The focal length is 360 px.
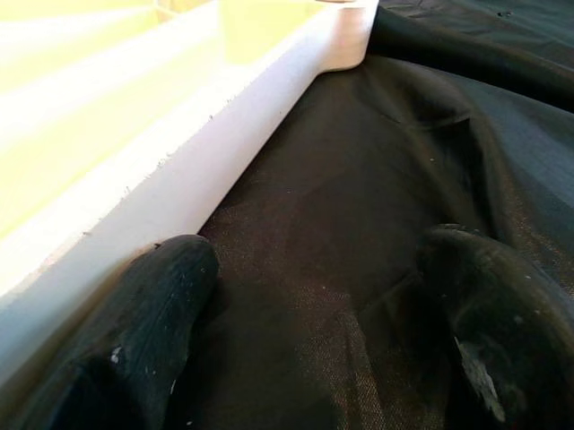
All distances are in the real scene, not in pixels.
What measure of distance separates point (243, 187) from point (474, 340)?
3.63 inches

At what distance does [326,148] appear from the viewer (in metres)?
0.159

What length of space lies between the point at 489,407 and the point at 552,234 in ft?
0.228

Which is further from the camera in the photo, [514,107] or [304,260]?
[514,107]

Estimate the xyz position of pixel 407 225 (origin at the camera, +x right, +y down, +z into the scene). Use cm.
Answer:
(4.2, 0.5, 12.5)

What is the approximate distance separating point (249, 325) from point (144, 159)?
51 mm

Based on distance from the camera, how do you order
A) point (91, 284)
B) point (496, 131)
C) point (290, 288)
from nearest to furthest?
1. point (91, 284)
2. point (290, 288)
3. point (496, 131)

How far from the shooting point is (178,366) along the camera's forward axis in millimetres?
75

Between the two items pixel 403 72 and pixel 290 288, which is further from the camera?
pixel 403 72

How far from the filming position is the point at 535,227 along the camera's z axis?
0.115m

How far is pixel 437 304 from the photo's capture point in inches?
3.79

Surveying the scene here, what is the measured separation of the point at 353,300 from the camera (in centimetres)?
10.4

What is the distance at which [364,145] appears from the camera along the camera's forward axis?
16.1 centimetres

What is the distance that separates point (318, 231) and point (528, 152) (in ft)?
0.303

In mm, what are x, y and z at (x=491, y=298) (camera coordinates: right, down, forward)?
(39, 17, 68)

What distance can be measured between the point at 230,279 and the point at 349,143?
0.086m

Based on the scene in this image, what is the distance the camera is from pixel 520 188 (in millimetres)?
126

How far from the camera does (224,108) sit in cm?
9.8

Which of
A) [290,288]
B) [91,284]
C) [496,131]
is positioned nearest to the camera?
[91,284]

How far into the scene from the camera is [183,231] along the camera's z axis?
0.105m

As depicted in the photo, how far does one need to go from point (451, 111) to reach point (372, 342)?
0.390 feet

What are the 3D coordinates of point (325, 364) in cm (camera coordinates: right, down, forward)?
(1.0, 3.8, 9.0)
